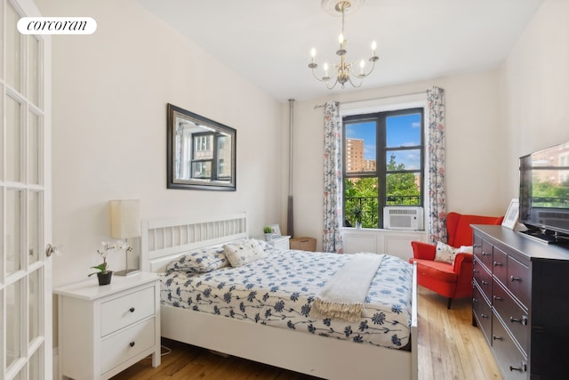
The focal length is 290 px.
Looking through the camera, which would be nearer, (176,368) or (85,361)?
(85,361)

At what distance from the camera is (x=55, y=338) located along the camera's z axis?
192 cm

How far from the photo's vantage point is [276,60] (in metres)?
3.55

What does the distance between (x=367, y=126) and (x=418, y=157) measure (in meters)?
0.94

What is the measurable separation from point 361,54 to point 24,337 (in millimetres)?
3638

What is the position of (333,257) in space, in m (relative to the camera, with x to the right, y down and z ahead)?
(0.55, 0.75, 3.20)

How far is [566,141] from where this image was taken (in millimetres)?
2184

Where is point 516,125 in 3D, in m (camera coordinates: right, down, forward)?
(2.57, -0.71, 3.19)

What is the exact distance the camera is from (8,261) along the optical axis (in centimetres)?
102

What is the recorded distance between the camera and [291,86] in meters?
4.37

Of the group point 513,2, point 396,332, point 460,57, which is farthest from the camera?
point 460,57

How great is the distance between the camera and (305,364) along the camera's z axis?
6.23 ft

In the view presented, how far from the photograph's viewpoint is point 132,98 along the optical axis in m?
2.48

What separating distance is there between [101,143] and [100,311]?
1.22m

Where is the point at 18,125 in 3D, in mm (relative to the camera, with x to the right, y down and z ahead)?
(-1030, -248, 1117)

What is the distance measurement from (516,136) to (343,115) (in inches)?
93.1

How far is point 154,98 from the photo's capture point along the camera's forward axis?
8.79 ft

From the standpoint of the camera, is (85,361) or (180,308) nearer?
(85,361)

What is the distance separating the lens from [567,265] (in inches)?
54.4

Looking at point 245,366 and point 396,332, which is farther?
point 245,366

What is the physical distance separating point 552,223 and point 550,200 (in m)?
0.17

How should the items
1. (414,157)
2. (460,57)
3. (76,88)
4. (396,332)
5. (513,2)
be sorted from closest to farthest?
1. (396,332)
2. (76,88)
3. (513,2)
4. (460,57)
5. (414,157)

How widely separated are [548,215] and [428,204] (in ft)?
6.82
